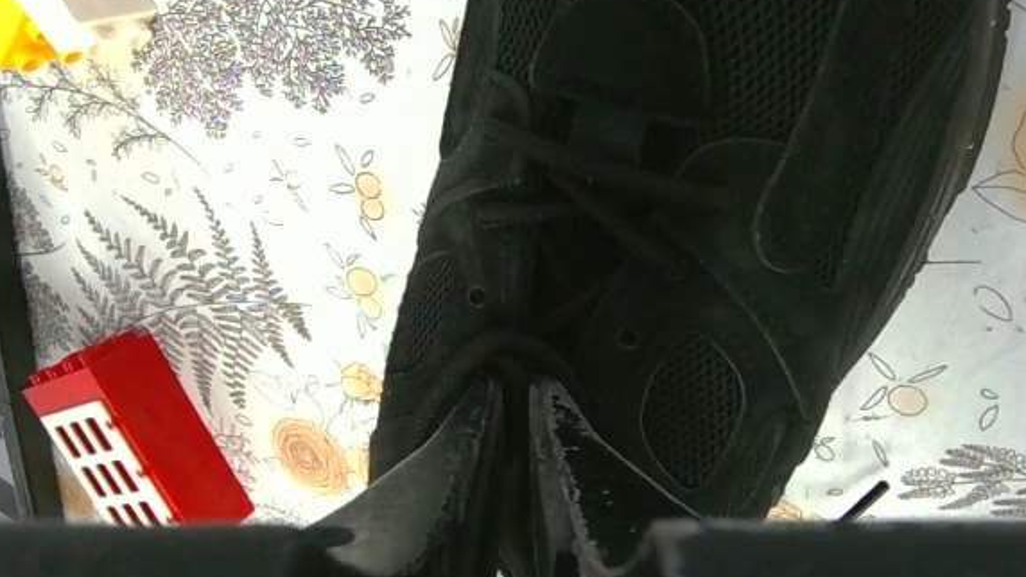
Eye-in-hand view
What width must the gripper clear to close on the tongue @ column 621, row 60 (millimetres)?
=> Close to 23 millimetres.
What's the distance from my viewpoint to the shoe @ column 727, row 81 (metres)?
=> 0.121 metres or so.
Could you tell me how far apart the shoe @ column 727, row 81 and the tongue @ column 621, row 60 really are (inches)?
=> approx 0.7 inches
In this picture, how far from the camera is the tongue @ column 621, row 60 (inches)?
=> 4.9 inches.
